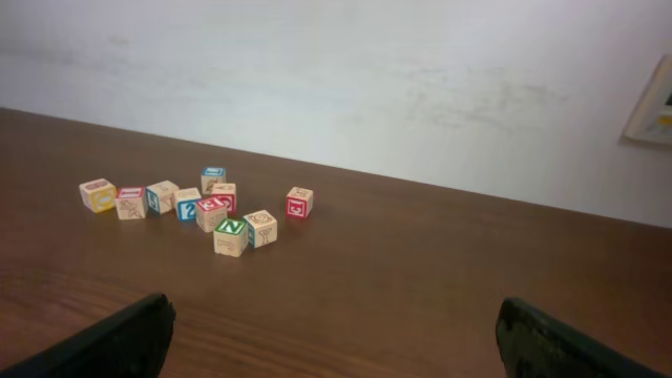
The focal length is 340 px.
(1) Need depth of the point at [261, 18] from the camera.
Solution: About 56.0 centimetres from the camera.
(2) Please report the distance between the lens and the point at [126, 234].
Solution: It's roughly 40.3 centimetres from the lens.
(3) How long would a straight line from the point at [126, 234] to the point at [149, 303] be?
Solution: roughly 37.7 centimetres
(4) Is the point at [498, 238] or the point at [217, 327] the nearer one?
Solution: It's the point at [217, 327].
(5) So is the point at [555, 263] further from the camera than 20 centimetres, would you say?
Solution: Yes
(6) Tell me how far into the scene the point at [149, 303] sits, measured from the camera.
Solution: Around 8.5 centimetres.
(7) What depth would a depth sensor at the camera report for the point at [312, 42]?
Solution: Somewhere near 56.2 centimetres.
